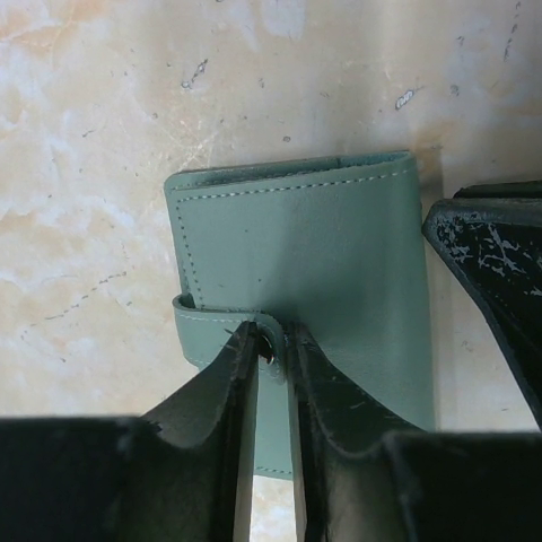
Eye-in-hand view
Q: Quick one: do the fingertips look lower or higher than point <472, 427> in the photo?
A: higher
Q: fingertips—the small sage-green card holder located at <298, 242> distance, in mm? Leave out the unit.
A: 30
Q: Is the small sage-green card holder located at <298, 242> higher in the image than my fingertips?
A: yes
